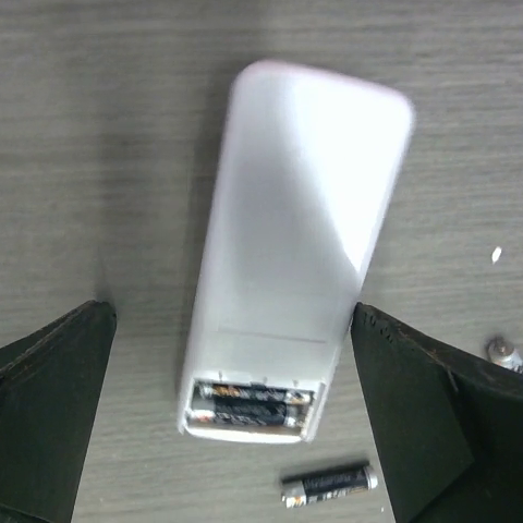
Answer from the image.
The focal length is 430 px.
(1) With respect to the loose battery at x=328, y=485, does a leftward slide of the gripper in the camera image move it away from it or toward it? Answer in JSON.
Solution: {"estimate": "away from it"}
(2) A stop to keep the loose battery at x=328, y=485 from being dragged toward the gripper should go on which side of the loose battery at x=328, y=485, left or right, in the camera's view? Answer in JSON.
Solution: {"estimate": "left"}
